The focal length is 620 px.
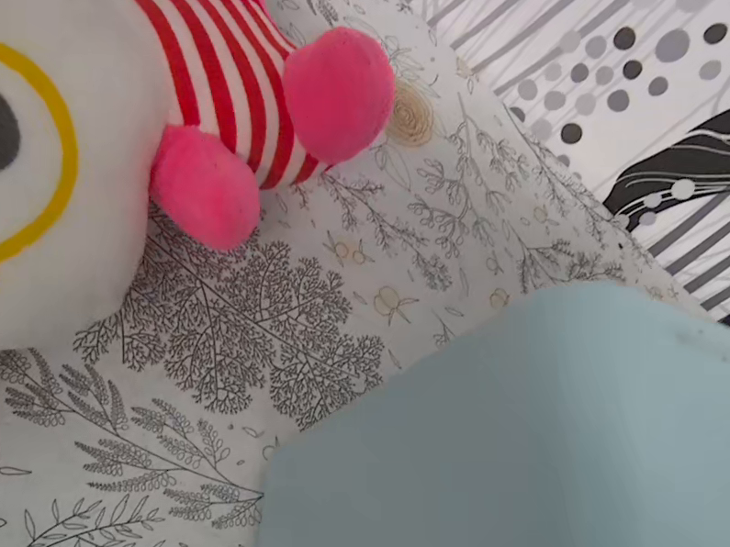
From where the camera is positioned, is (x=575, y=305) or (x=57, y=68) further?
(x=57, y=68)

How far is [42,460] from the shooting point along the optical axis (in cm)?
20.0

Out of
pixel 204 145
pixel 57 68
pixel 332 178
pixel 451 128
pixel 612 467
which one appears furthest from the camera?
pixel 451 128

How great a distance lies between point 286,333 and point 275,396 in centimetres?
2.7

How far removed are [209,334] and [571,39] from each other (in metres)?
0.25

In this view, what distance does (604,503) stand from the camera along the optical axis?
0.305 ft

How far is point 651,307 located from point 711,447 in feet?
0.08

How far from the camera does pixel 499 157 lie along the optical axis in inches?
14.50

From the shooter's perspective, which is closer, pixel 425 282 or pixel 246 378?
pixel 246 378

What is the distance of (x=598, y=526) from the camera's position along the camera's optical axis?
9.2 cm

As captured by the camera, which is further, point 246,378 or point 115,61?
point 246,378

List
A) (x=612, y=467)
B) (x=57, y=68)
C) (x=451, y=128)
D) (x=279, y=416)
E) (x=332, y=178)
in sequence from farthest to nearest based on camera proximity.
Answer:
(x=451, y=128) > (x=332, y=178) > (x=279, y=416) > (x=57, y=68) > (x=612, y=467)

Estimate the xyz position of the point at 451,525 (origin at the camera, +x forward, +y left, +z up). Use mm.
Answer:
(118, -17, -47)

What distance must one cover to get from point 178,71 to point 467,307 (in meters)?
0.17

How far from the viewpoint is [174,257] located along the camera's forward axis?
0.824 feet

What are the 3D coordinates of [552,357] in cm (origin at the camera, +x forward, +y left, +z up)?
(10.9, -3.3, -1.4)

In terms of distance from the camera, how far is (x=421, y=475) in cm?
13.3

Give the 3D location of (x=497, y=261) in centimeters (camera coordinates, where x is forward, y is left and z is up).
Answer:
(33.7, -7.1, 0.4)

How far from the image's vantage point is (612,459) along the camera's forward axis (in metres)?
0.10

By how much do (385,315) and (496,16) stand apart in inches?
7.14

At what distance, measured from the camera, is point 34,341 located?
17.7 centimetres

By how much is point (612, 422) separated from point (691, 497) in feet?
0.06

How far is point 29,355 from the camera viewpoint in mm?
212
